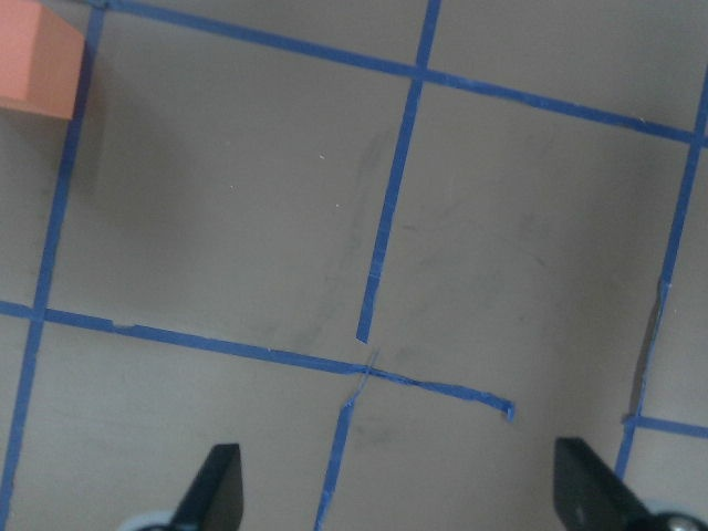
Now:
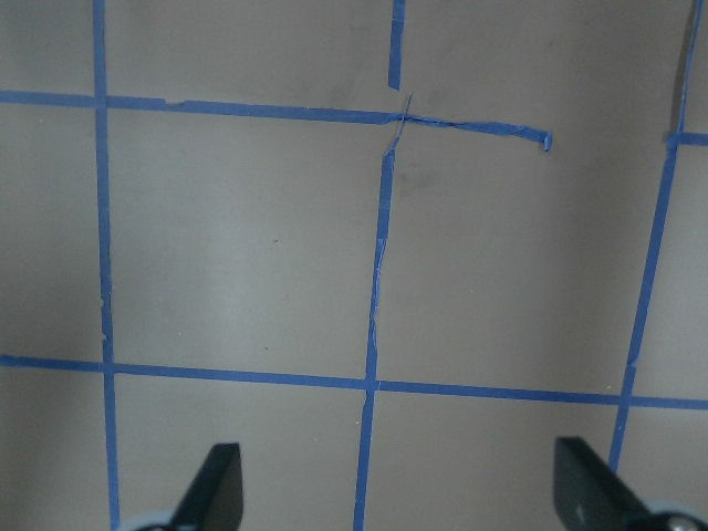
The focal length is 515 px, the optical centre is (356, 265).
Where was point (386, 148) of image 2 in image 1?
[346, 399]
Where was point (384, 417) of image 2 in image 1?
out of view
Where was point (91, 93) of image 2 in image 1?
[29, 303]
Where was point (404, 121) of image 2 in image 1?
[368, 374]
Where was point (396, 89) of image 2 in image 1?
[364, 341]
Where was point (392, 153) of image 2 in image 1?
[351, 404]
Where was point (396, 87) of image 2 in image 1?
[364, 340]
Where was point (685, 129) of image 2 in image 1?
[643, 414]
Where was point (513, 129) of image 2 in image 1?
[477, 396]
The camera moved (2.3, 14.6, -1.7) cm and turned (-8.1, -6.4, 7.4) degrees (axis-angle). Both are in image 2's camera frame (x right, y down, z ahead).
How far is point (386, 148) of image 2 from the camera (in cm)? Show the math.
Same point in image 1: (346, 399)
Lens distortion: small
With the camera's turn undone = (346, 399) rotated by (8.1, 6.4, -7.4) degrees = (416, 321)
Disparity in y = 321 - 148 = 173 px
Pixels from centre = 321 - 265 = 56 px
Depth = (focal length × move down - pixels from centre × move ahead) / disparity = (515 × 14.6 - 56 × (-1.7)) / 173 = (7519 - (-95.2)) / 173 = 7614.2 / 173 = 44.0 cm
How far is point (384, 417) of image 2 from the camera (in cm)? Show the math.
Same point in image 1: out of view, so can't triangulate
Depth by eye ≈ 49.1 cm
